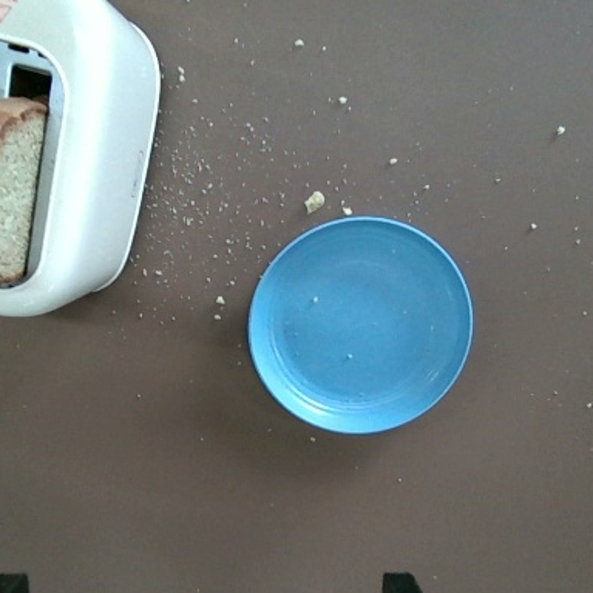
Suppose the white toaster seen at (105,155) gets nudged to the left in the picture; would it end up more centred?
no
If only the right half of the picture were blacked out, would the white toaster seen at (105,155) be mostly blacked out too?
no
